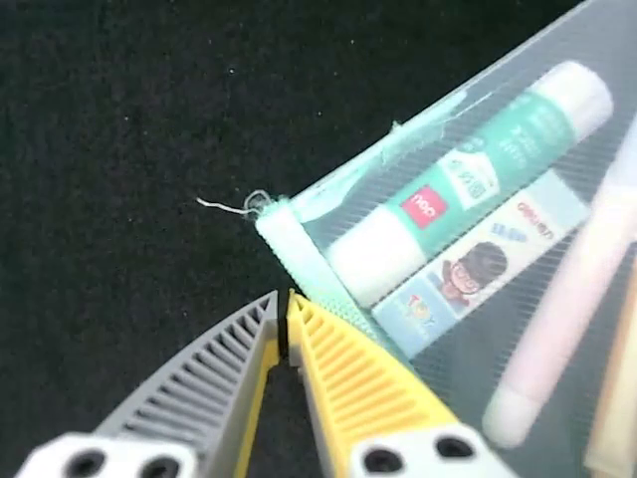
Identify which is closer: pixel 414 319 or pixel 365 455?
pixel 365 455

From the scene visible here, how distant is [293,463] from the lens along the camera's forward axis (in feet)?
0.437

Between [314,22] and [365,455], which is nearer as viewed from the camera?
[365,455]

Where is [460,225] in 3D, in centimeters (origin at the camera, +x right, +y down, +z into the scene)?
(3.8, -0.2, 11.3)

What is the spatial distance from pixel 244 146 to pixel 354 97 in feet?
0.126

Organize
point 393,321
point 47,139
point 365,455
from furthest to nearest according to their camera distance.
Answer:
point 47,139, point 393,321, point 365,455

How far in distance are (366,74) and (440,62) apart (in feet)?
0.075

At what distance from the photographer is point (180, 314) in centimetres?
14.2

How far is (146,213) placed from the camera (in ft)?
0.482

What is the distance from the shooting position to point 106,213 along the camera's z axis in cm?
14.9

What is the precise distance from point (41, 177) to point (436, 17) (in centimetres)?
14.0

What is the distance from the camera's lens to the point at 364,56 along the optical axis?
145mm

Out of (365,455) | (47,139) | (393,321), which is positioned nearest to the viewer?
(365,455)

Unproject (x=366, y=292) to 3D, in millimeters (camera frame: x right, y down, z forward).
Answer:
(15, 15, 113)

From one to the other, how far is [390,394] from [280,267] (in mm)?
57

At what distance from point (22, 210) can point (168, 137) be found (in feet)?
0.183

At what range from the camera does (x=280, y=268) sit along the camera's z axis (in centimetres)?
14.0

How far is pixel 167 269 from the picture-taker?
0.473 ft

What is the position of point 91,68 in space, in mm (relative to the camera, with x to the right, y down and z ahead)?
(-74, -57, 156)

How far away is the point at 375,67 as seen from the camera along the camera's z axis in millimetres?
144

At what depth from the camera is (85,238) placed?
14.8cm

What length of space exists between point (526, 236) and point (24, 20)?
0.180 meters

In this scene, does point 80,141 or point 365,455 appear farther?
point 80,141
